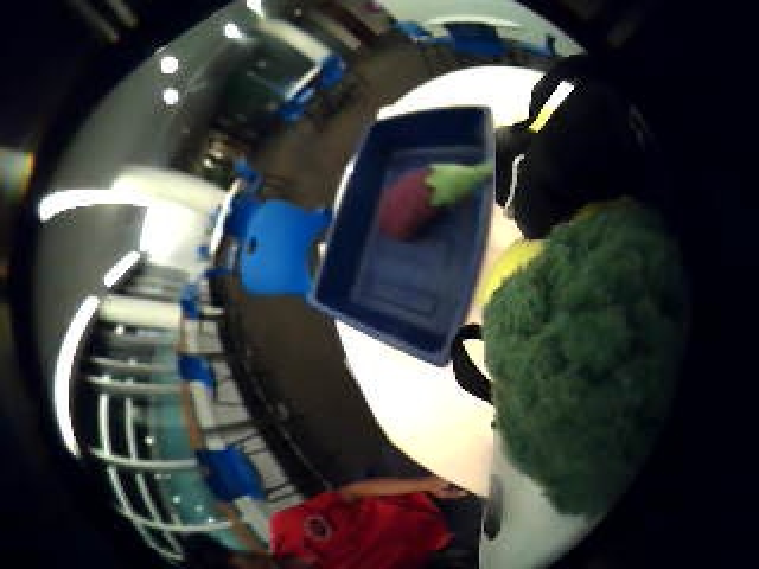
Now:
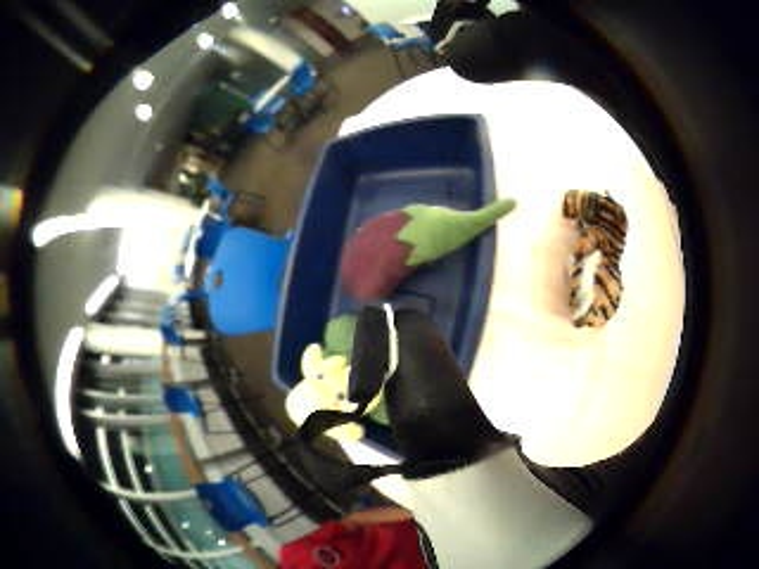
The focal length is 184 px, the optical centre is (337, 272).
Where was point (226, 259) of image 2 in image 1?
[261, 226]
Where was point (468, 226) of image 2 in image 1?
[475, 176]
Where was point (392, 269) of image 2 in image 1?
[420, 208]
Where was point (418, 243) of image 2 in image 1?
[439, 188]
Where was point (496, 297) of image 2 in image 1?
[503, 244]
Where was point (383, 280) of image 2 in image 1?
[412, 217]
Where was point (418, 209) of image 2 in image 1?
[440, 170]
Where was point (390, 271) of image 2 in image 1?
[418, 210]
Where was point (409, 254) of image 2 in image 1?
[433, 197]
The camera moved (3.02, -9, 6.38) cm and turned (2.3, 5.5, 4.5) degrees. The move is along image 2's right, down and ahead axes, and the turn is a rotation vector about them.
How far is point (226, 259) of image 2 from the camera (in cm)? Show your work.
In image 1: (261, 226)
Lens distortion: too large to triangulate
Depth by eye ≈ 72.6 cm
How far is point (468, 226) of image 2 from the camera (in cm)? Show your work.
In image 1: (475, 176)
Lens distortion: too large to triangulate
Depth by eye ≈ 15.6 cm
